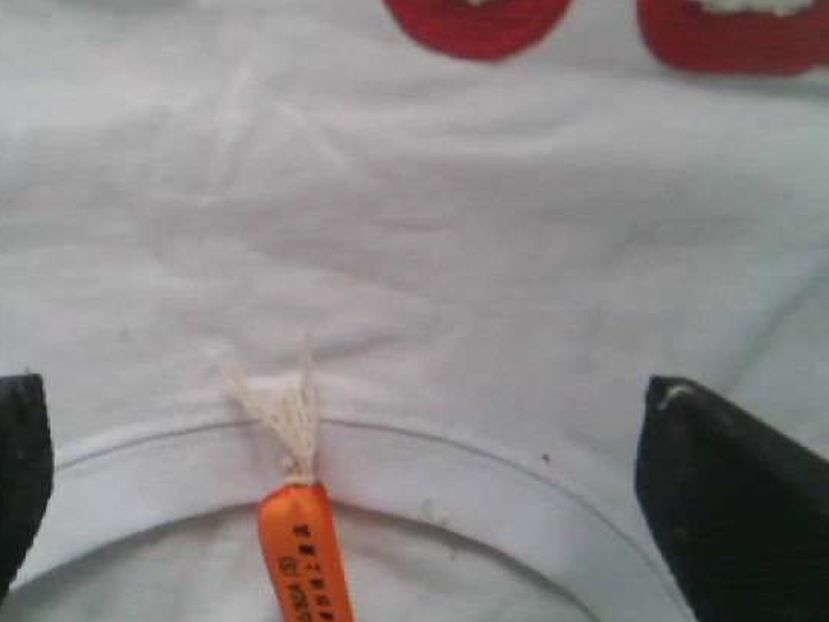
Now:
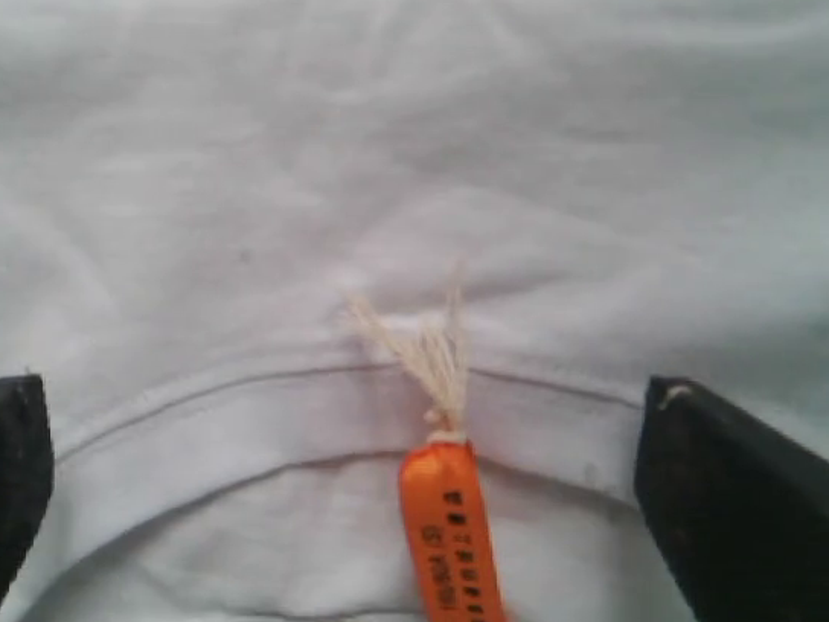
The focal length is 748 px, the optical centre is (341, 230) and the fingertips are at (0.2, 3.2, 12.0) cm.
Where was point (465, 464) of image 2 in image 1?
[313, 501]
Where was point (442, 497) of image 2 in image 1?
[293, 530]
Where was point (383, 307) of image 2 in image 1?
[247, 371]
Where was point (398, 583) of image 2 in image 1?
[270, 616]
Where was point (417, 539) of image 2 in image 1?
[275, 569]
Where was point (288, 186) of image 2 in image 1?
[161, 274]
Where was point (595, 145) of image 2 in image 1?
[409, 233]
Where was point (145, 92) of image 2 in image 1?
[32, 200]
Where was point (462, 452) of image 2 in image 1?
[310, 491]
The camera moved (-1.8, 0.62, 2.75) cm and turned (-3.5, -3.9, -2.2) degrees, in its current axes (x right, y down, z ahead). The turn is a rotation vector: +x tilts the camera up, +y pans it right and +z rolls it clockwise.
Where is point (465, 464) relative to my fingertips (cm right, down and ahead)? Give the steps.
Match in image 1: (313, 501)
Lens distortion: small
Corrected for the turn = (313, 501) rotated by (3.5, 3.9, 2.2) degrees = (355, 450)
Disparity in x = 355 − 465 = -110 px
Pixels from centre = 355 − 341 = 14 px
Depth = (focal length × move right − pixels from centre × move ahead) ÷ disparity = (748 × (-1.8) − 14 × 2.75) ÷ (-110) = (-1346.4 − 38.5) ÷ (-110) = -1384.9 ÷ (-110) = 12.6 cm
Right of the camera = (x − centre x) × depth ÷ focal length = (465 − 341) × 12.6 ÷ 748 = 2.1 cm
Down from the camera = (y − centre y) × depth ÷ focal length = (464 − 230) × 12.6 ÷ 748 = 3.9 cm
From the fingertips = (right, down, depth) − fingertips = (2.1, 3.9, 12.6) − (0.2, 3.2, 12.0) = (1.9, 0.7, 0.6) cm
Between the fingers? yes
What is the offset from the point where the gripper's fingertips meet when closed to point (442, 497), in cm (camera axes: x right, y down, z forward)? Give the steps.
Match in image 1: (293, 530)
Lens distortion: small
Corrected for the turn = (293, 530) rotated by (3.5, 3.9, 2.2) degrees = (334, 476)
Disparity in x = 334 − 442 = -108 px
Pixels from centre = 334 − 341 = -7 px
Depth = (focal length × move right − pixels from centre × move ahead) ÷ disparity = (748 × (-1.8) − (-7) × 2.75) ÷ (-108) = (-1346.4 − (-19.25)) ÷ (-108) = -1327.15 ÷ (-108) = 12.3 cm
Right of the camera = (x − centre x) × depth ÷ focal length = (442 − 341) × 12.3 ÷ 748 = 1.7 cm
Down from the camera = (y − centre y) × depth ÷ focal length = (497 − 230) × 12.3 ÷ 748 = 4.4 cm
From the fingertips = (right, down, depth) − fingertips = (1.7, 4.4, 12.3) − (0.2, 3.2, 12.0) = (1.5, 1.2, 0.3) cm
Between the fingers? maybe
